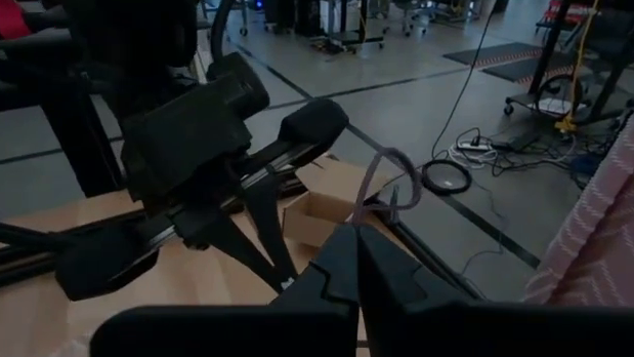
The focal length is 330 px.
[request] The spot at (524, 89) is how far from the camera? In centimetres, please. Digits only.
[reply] 316.2
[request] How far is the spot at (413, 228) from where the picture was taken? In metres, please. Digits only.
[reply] 1.657
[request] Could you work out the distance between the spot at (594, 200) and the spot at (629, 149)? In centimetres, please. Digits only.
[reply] 14.7
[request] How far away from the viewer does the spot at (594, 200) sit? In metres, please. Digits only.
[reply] 0.824
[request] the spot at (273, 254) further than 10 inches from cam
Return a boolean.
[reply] false
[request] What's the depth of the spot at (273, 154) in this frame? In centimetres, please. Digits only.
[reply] 22.3
